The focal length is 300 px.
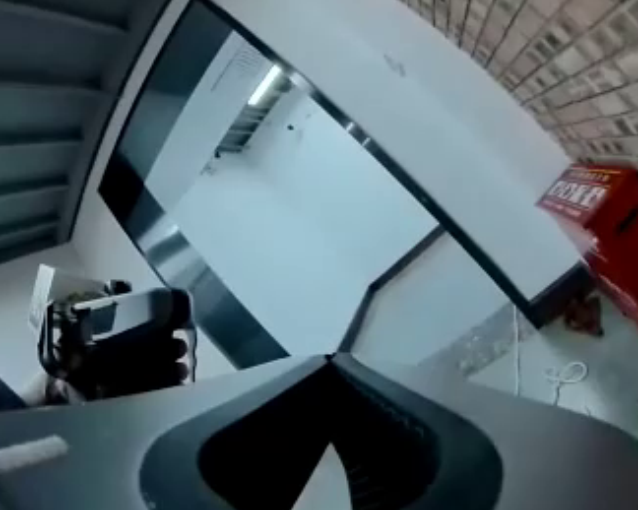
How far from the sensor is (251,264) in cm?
338.7

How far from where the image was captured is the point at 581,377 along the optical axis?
2.781 ft

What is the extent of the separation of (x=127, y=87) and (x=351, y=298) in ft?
11.906

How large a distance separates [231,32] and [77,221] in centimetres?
230.3

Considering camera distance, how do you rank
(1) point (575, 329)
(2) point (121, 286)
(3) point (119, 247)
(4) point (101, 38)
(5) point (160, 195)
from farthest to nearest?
(5) point (160, 195) > (3) point (119, 247) > (4) point (101, 38) > (1) point (575, 329) > (2) point (121, 286)

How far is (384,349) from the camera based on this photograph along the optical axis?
8.887 feet

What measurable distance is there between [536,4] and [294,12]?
120.9 centimetres

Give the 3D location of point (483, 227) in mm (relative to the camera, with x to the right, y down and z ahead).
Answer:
(727, -108, 1208)

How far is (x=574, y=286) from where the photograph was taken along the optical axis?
110.2 centimetres

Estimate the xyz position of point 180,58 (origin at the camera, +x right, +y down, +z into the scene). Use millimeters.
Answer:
(-982, -1324, 1684)

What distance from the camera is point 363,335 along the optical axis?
3597 mm

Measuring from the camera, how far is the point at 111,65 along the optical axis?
1.612 metres

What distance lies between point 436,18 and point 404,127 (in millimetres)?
481

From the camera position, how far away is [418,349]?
2182mm

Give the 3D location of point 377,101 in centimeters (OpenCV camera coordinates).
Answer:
(25.5, -67.6, 118.8)

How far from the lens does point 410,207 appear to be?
14.059ft

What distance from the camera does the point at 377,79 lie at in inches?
45.40

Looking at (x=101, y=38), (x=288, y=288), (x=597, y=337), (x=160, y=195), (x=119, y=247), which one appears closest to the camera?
(x=597, y=337)

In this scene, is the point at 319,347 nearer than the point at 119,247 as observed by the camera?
No

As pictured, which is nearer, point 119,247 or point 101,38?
point 101,38

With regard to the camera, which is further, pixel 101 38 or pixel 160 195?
pixel 160 195

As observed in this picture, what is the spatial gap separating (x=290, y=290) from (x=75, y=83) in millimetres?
2877

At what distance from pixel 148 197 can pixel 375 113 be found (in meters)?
2.217
